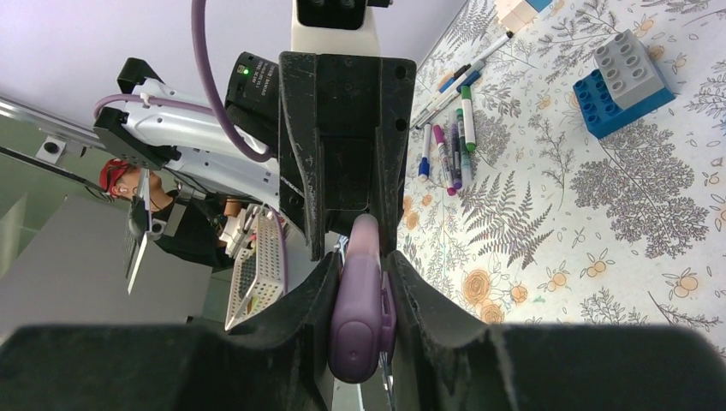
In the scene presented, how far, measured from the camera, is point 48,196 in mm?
2522

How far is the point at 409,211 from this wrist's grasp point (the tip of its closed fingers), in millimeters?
440

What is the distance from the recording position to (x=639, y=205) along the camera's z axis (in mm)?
300

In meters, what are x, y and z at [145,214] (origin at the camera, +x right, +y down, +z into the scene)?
(-0.485, 0.010, 0.809)

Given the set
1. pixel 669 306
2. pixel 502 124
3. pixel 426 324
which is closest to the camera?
pixel 426 324

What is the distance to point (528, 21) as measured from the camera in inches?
19.58

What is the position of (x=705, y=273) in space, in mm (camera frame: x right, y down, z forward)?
(231, 44, 250)

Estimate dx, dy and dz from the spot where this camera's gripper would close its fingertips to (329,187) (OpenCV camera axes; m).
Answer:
(-0.024, -0.033, 0.099)

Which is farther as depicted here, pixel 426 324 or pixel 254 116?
pixel 254 116

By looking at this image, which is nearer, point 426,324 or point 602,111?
point 426,324

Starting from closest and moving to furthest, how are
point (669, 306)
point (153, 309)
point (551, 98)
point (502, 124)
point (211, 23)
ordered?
1. point (669, 306)
2. point (551, 98)
3. point (502, 124)
4. point (211, 23)
5. point (153, 309)

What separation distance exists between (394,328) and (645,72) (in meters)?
0.32

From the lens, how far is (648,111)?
0.32 metres

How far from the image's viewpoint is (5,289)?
1849 millimetres

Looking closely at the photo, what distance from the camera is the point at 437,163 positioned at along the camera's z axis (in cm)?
56.5

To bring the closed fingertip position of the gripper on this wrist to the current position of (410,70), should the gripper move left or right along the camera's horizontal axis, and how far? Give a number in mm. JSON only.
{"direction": "right", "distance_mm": 27}

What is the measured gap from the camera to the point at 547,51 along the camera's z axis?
0.45m

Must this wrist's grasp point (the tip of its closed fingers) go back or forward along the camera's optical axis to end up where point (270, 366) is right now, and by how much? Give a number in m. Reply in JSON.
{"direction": "back", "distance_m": 0.101}

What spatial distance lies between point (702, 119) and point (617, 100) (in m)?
0.06

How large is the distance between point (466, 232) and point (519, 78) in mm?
212

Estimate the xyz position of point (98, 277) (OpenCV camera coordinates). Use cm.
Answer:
(-155.1, 39.3, 211.5)

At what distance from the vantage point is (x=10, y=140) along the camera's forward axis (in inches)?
32.91

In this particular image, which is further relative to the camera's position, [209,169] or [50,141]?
[50,141]

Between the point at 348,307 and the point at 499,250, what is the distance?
343 millimetres

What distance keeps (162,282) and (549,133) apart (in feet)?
8.16

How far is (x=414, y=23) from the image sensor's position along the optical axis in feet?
2.51

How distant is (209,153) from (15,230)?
10.089 ft
